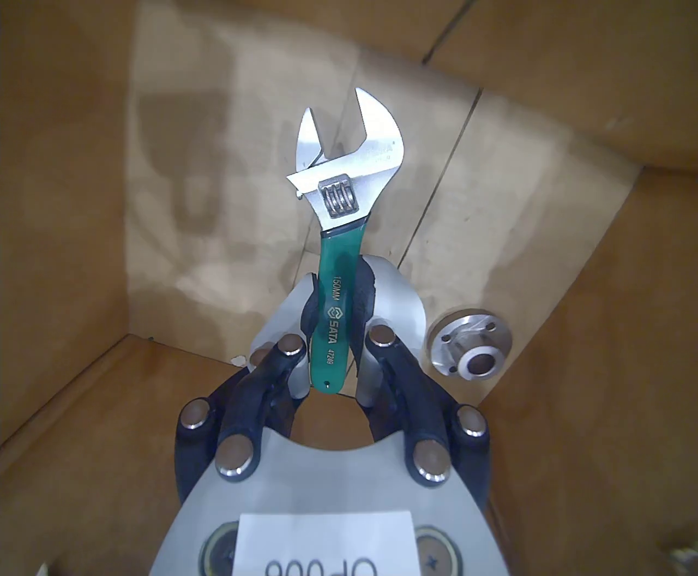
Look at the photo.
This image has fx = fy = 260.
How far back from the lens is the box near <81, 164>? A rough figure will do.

approx. 12 centimeters

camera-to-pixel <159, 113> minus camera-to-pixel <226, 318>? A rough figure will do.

approx. -6 centimeters

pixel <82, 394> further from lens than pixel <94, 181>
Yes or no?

yes

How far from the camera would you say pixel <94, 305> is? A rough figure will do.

approx. 16 centimeters

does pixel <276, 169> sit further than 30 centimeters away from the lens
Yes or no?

no

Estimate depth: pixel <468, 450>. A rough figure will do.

approx. 6 centimeters

